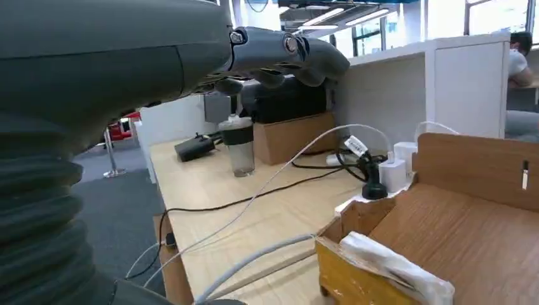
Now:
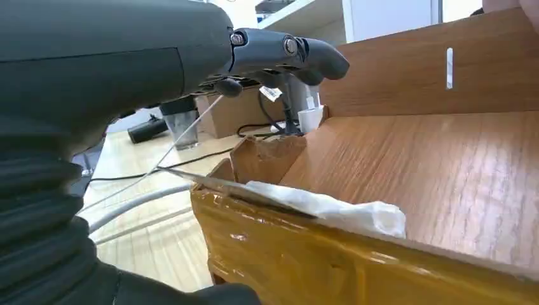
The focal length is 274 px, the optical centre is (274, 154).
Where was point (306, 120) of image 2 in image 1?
[388, 172]
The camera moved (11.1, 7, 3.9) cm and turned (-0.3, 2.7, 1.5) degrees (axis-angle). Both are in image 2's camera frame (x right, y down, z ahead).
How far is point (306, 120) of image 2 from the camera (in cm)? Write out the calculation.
Match in image 1: (388, 172)
Lens distortion: small
Without the rotation = (388, 172) rotated by (0.3, -2.7, -1.5) degrees = (374, 167)
Shift in x = 374 - 306 = 68 px
Pixels from centre = 374 - 274 = 100 px
Depth = (focal length * move right - pixels from centre * move ahead) / shift = (274 * 11.1 - 100 * 3.9) / 68 = (3041.4 - 390) / 68 = 2651.4 / 68 = 39.0 cm
